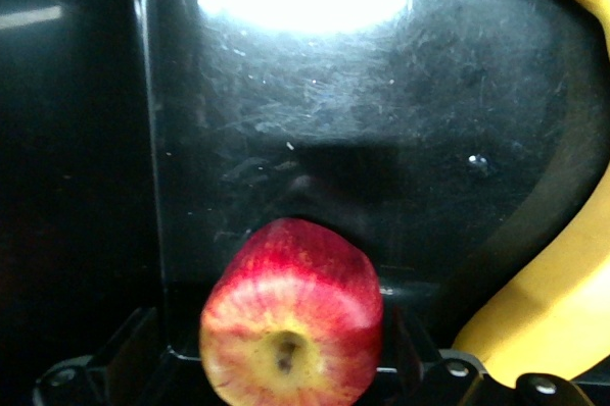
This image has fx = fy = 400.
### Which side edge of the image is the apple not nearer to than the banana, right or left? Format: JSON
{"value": "right"}

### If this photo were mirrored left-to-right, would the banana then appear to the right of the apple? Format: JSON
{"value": "no"}

